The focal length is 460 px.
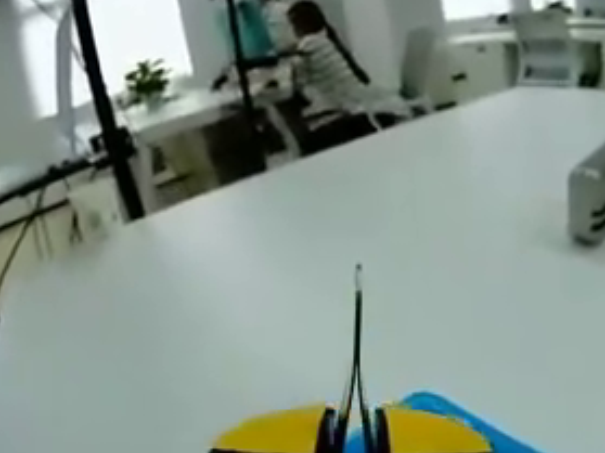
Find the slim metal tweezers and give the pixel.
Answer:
(358, 347)

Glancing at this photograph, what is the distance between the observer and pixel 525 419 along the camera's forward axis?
0.686 ft

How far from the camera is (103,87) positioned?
77.5 cm

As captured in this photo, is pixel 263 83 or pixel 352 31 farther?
pixel 352 31

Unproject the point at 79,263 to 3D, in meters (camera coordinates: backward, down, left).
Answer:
(-0.557, 0.053, 0.296)

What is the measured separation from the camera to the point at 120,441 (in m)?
0.259

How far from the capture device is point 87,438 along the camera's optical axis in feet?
0.860

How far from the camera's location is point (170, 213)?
0.664 m

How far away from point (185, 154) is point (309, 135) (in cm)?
117.1

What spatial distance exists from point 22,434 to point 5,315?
0.238 meters

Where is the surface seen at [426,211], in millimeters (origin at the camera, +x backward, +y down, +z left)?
(-483, -15, -133)

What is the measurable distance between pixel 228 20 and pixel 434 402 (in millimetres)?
1936

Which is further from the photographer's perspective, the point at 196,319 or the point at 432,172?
the point at 432,172

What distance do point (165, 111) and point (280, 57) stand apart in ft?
2.651

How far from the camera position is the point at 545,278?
12.43 inches

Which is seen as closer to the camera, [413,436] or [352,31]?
[413,436]

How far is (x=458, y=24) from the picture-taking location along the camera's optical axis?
4841mm

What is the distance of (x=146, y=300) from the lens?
42.9 centimetres
